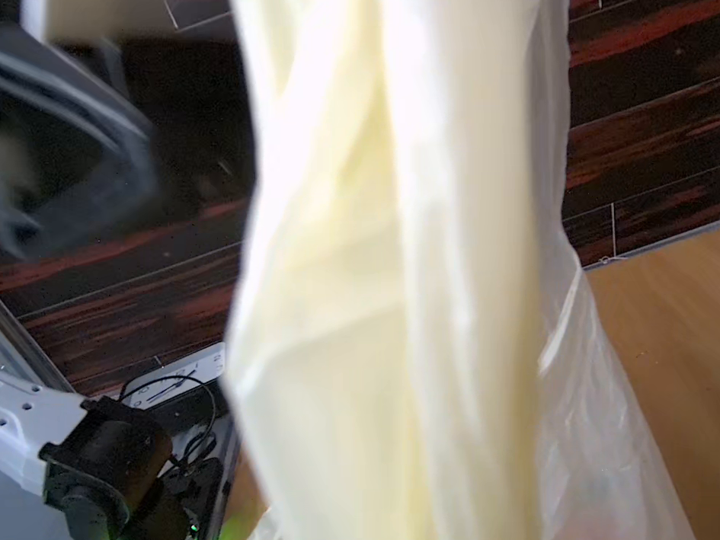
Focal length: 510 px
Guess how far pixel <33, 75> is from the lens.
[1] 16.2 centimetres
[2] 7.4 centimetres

1

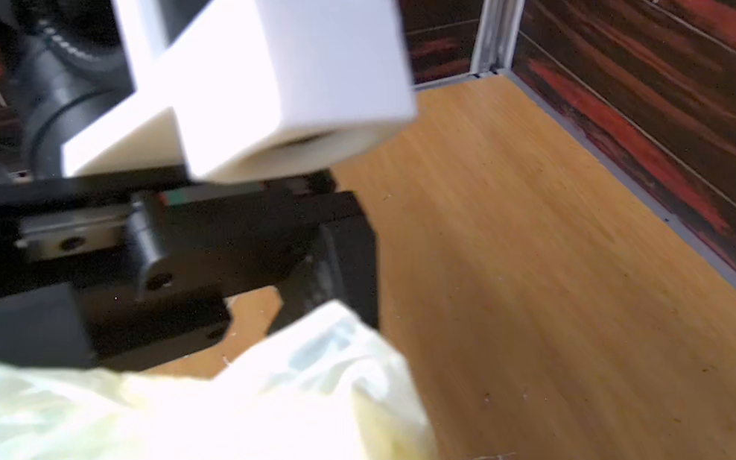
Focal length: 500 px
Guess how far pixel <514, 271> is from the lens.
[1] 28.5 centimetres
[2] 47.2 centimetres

2

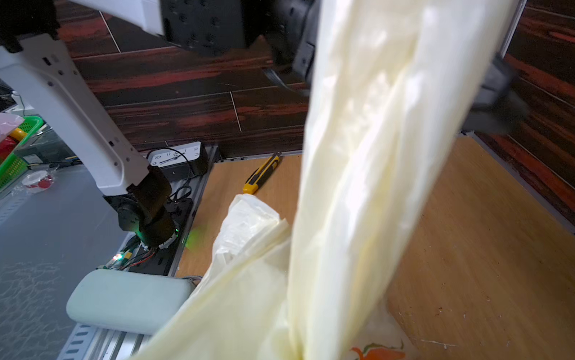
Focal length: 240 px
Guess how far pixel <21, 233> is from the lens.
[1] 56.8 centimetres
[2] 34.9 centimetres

1

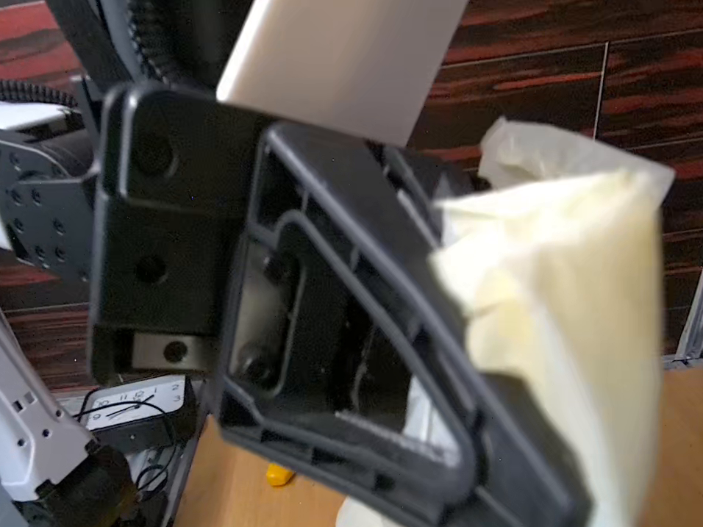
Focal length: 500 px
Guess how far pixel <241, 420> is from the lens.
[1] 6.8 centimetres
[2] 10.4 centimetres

2

